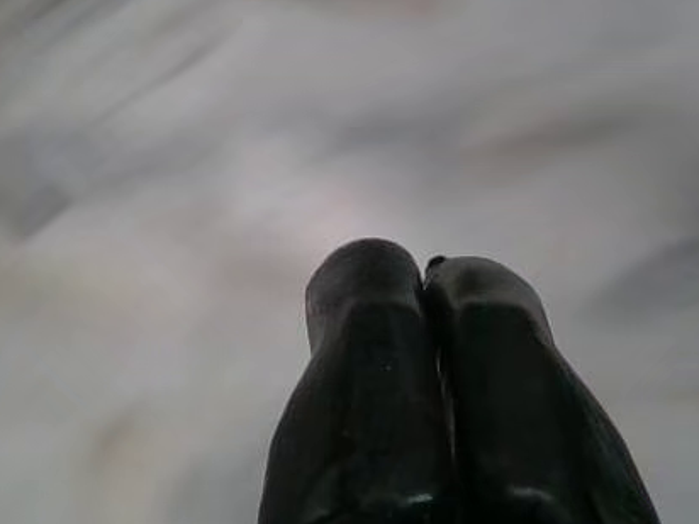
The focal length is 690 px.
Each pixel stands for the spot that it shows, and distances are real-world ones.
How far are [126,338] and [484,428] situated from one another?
75.1 centimetres

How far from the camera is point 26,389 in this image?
0.77 meters

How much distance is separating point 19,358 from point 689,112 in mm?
836

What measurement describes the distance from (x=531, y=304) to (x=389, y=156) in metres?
0.75

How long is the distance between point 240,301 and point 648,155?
0.51 metres

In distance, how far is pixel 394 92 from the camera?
2.767 ft

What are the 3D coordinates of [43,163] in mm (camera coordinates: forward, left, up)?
(819, 363, 117)

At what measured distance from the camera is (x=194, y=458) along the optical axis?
29.37 inches

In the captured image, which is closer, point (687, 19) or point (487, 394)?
point (487, 394)

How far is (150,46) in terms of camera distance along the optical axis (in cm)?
87.4

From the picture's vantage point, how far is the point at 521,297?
3.10 inches

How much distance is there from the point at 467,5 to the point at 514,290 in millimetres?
890

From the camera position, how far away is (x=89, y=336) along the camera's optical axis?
2.524ft

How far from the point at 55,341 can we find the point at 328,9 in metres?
0.53

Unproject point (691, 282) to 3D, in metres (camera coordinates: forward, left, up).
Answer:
(0.789, -0.392, -0.023)

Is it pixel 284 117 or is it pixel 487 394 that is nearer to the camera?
pixel 487 394

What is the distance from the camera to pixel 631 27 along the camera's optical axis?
34.43 inches

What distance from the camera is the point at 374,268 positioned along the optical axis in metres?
0.08

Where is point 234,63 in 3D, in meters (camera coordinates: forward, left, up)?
(0.862, 0.144, 0.252)

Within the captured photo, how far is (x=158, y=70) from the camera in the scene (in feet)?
2.82

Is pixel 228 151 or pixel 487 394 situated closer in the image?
pixel 487 394
